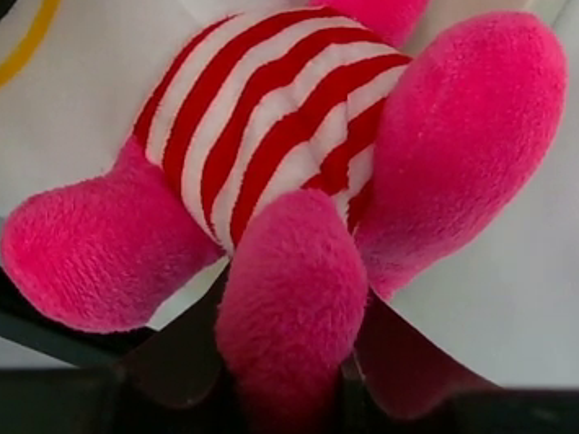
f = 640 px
The lateral offset of the pink toy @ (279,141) from the gripper fingertips is 3 mm left.
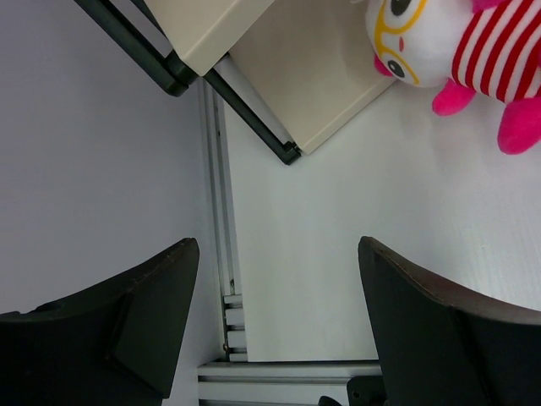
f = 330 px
The lateral offset of the white-headed toy from the gripper fingertips is 141 mm right.
